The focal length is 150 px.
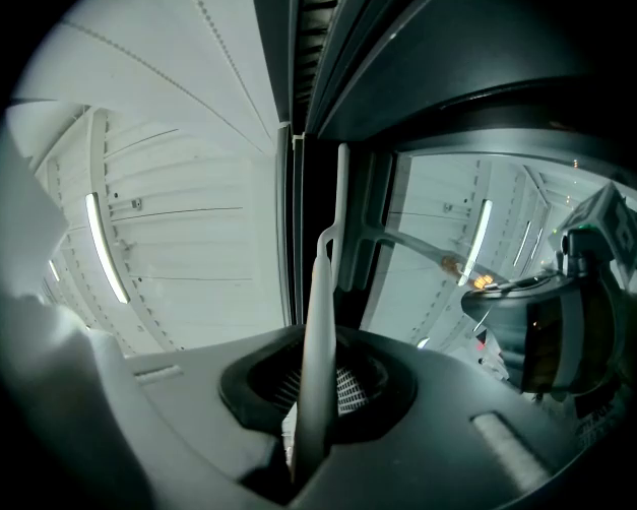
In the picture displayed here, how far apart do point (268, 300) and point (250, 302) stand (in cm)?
21.8

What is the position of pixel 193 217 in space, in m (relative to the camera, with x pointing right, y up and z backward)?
(-1.101, 0.320, -1.120)

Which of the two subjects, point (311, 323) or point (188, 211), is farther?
point (188, 211)

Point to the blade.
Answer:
[342,197]

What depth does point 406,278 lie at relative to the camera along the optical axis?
5.889 feet

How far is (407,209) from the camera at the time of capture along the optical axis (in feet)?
4.549

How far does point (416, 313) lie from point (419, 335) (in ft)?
3.018

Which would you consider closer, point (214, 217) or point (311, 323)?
point (311, 323)

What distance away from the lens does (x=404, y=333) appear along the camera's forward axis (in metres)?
2.427

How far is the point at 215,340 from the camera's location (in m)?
1.832

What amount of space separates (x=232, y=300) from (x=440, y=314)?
3.532 meters

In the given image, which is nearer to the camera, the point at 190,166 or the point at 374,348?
the point at 374,348

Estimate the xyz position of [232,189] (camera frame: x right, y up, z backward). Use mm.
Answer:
(-695, 522, -1084)

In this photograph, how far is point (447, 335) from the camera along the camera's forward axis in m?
3.059

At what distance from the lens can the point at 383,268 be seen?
0.313 m

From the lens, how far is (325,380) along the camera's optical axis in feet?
0.223

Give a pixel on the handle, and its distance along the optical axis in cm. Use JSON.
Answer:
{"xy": [317, 329], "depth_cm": 9.2}

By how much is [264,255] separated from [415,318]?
257.5cm

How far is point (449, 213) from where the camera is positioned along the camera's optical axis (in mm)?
1487
